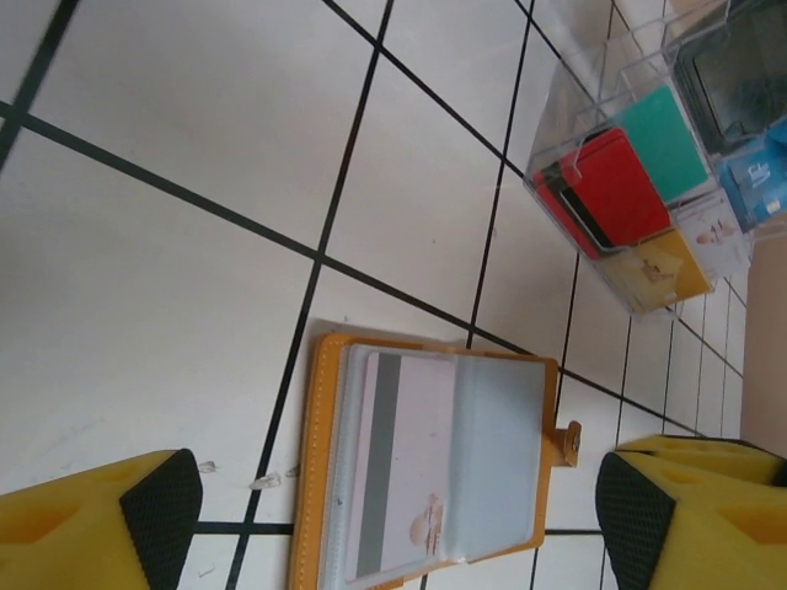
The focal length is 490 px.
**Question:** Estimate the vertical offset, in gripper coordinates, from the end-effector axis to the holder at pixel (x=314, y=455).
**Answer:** 6 cm down

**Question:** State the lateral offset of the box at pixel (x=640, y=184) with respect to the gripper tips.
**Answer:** 15 cm to the right

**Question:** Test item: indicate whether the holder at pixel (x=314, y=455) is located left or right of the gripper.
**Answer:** left

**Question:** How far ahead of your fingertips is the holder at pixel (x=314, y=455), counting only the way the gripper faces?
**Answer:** about 6 cm

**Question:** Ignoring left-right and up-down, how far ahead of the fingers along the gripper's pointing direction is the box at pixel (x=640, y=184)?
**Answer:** about 22 cm

